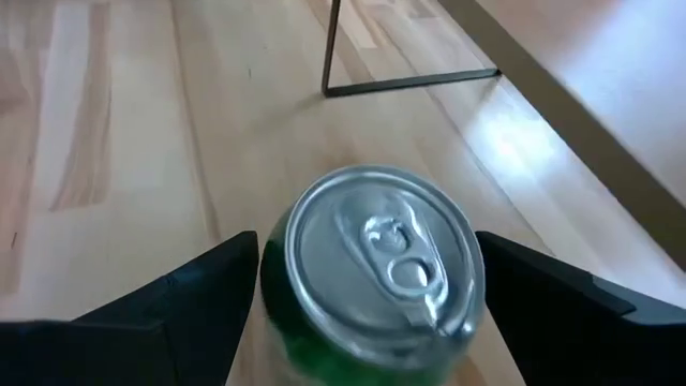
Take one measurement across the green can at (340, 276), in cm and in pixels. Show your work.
Physical span ~ 5.9 cm
Edges: (261, 276), (485, 276)
Apparent span = 485 - 261 = 224 px
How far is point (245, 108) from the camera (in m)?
0.279
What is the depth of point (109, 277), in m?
0.190
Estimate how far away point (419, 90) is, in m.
0.327
